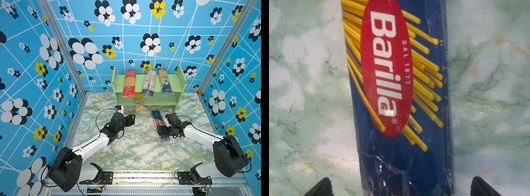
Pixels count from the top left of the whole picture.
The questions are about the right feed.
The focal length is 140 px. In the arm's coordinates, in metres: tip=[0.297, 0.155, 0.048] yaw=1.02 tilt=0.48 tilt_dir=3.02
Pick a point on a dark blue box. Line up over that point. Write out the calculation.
Dark blue box: at (401, 89)
Spot straight below the gripper: (399, 184)
Gap right in the image ≈ 0.003 m
Gap up in the image ≈ 0.058 m
Image right, in the arm's axes = (cos(yaw), sin(yaw)) = (cos(1.02), sin(1.02)) = (0.523, 0.852)
Image up, in the arm's axes = (-sin(yaw), cos(yaw)) = (-0.852, 0.523)
Move = gap right × image right + gap up × image up = 0.003 × (0.523, 0.852) + 0.058 × (-0.852, 0.523) = (-0.048, 0.033) m
New position = tip + move = (0.297, 0.155) + (-0.048, 0.033) = (0.249, 0.188) m
Distance to move = √((-0.048)² + 0.033²) = 0.058 m
Already lined up (within 0.02 m)? 0.058 ≥ 0.02, so no
